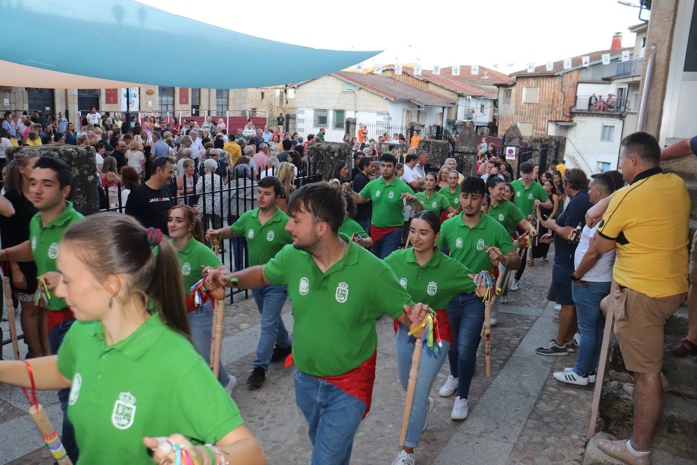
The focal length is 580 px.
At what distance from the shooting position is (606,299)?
542cm

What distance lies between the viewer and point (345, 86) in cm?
4225

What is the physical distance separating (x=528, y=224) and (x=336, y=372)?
4.67 metres

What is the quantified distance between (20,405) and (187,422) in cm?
408

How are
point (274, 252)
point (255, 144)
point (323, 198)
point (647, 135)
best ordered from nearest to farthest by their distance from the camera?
point (323, 198)
point (647, 135)
point (274, 252)
point (255, 144)

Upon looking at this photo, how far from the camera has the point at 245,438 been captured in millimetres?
1857

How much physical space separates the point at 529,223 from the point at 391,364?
3044 millimetres

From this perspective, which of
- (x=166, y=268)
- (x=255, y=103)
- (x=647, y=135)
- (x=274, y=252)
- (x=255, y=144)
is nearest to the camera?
(x=166, y=268)

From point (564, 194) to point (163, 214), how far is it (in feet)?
36.6

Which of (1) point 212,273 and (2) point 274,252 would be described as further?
(2) point 274,252

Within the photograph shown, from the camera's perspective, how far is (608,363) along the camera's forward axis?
5.12 meters

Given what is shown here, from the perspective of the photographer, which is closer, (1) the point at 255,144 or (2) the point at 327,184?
(2) the point at 327,184

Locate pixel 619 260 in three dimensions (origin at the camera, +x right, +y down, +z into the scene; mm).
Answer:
(2133, 217, 4535)

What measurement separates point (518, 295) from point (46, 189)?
24.8 ft

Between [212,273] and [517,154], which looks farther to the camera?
[517,154]

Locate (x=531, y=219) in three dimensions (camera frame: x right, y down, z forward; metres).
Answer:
(2.99, -0.21, 9.41)

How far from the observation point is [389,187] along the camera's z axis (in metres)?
8.95

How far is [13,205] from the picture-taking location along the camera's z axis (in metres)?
5.47

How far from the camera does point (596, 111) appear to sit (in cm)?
4031

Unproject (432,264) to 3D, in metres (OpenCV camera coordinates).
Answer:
(0.70, 0.26, 4.77)

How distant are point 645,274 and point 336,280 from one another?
2454 mm

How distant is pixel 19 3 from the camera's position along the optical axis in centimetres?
535

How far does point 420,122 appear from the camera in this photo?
145ft
